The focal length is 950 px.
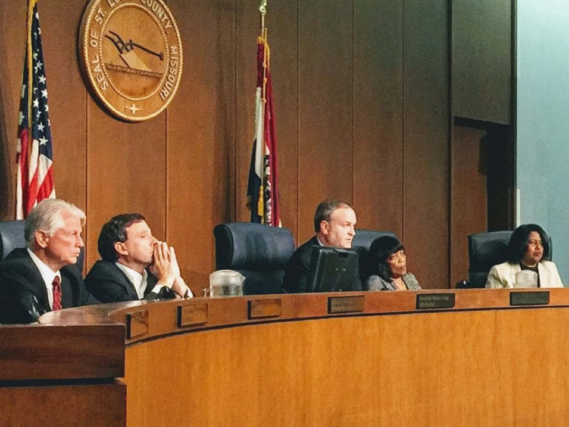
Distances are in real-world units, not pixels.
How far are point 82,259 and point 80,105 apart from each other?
1.60 metres

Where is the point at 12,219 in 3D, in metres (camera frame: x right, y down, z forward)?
(-1.34, 0.03, 4.66)

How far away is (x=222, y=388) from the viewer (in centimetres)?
267

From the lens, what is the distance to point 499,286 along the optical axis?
5119 millimetres

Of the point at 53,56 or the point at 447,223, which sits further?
the point at 447,223

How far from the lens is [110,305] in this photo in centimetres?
217

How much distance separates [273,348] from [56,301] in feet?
2.31

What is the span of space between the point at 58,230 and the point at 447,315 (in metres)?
1.53

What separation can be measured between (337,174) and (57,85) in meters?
2.25

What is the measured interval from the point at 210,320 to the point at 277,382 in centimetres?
43

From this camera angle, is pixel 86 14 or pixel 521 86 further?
pixel 521 86

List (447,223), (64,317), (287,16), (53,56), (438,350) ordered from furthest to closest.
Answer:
(447,223) > (287,16) > (53,56) > (438,350) > (64,317)

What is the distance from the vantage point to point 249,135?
593 cm

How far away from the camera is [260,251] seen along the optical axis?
14.0 ft

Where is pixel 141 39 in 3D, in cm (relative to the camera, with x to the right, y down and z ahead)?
(-80, -98, 533)

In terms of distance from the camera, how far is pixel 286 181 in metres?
6.20

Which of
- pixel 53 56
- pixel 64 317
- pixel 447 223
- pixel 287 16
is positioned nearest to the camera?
pixel 64 317

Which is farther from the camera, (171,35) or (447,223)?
(447,223)

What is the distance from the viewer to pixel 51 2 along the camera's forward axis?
16.2 feet

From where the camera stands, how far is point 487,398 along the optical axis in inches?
147

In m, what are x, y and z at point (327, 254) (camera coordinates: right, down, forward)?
(0.17, 0.16, 3.68)

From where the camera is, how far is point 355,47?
6647 millimetres

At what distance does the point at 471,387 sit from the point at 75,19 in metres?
2.85
